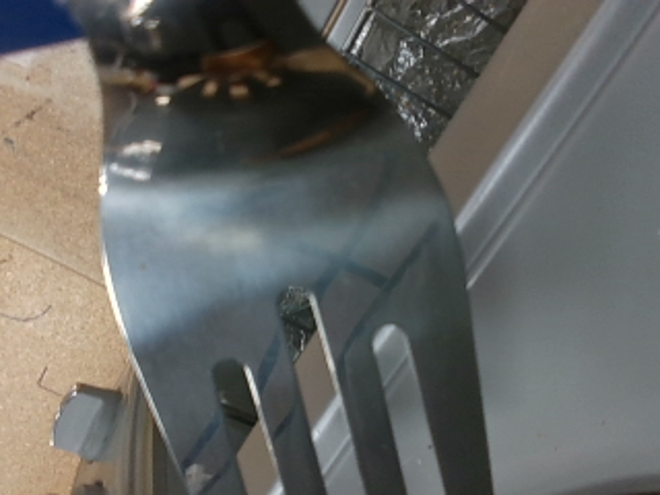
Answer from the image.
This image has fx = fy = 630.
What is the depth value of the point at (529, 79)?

About 0.133 m.

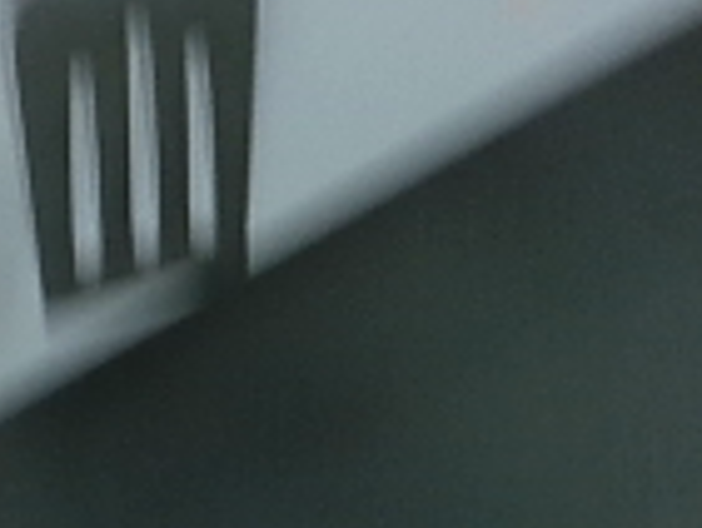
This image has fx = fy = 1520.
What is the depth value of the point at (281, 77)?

About 0.277 m.

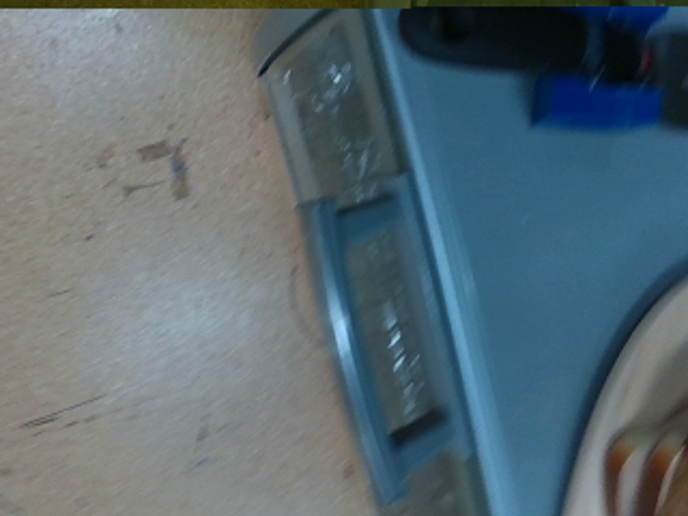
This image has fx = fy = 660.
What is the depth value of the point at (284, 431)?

About 0.536 m.

